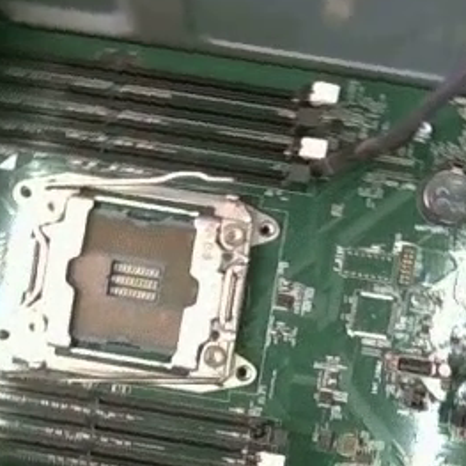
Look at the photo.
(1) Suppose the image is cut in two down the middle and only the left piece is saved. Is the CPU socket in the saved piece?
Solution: yes
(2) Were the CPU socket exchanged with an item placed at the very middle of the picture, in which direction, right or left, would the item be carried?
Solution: left
